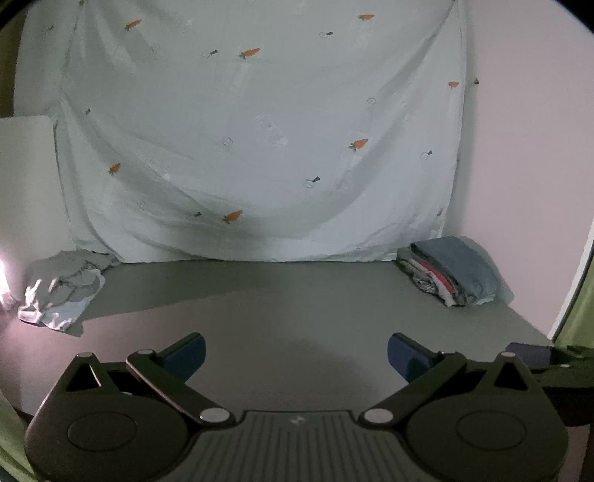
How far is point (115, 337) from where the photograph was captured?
0.463m

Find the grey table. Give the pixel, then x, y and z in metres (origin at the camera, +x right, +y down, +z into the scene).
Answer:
(297,315), at (-0.004, 0.113, 0.636)

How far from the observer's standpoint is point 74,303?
20.08 inches

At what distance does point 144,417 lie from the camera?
5.4cm

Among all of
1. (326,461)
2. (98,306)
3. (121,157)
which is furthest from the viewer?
(121,157)

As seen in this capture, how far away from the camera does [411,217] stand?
995 mm

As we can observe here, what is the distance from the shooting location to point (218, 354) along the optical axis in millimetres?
484

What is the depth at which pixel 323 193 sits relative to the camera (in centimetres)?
87.4

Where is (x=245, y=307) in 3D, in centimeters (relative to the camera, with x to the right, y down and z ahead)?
(-12.6, 9.5, 63.7)

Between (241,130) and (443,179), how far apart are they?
773 millimetres

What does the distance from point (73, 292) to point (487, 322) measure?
1.159 meters

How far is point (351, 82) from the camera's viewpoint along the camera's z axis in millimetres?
745

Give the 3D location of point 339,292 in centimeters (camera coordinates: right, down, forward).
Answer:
(10.9, 7.1, 75.9)

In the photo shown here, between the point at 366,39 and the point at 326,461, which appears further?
the point at 366,39

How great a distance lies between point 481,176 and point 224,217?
3.195 ft

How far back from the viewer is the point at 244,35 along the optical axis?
64.8 cm

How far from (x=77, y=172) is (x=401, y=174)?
45.66 inches
